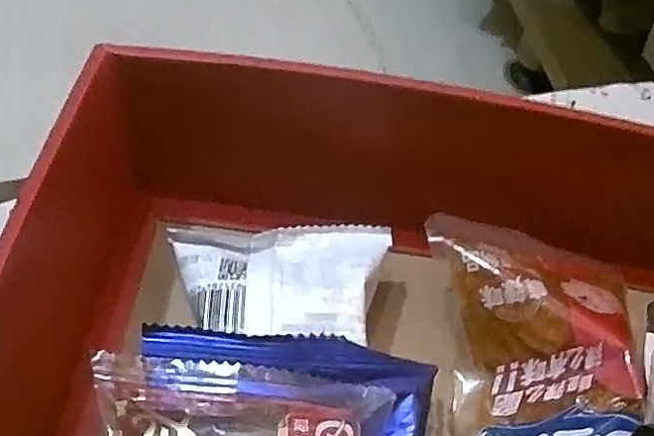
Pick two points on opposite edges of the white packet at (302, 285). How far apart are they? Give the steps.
True size ≈ 5.7 cm
Edge pixels: (183, 285), (373, 285)
Apparent size = 373 - 183 = 190 px
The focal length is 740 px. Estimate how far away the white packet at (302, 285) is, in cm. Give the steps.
Depth = focal length × true size / apparent size = 740 × 5.7 / 190 = 22.2 cm
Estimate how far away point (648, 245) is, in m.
0.24
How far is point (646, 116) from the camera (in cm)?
31.9
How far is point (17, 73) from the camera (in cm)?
80.1
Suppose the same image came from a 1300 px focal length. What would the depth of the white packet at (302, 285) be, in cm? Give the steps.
Depth = focal length × true size / apparent size = 1300 × 5.7 / 190 = 39.0 cm
